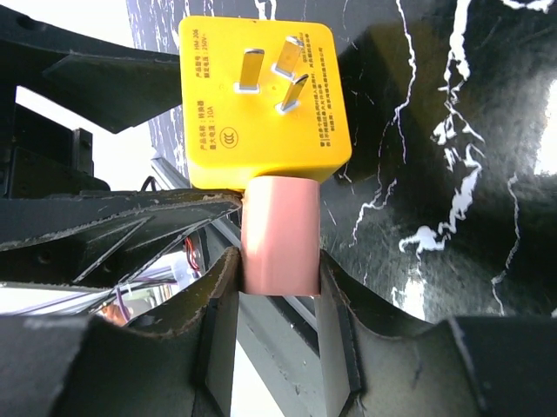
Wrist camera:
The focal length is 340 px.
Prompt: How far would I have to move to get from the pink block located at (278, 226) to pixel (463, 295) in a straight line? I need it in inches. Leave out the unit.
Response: 2.8

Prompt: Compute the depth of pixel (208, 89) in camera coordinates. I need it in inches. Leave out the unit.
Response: 4.7

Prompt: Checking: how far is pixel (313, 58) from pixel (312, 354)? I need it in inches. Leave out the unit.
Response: 7.7

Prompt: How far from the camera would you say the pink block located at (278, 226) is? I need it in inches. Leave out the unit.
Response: 4.7

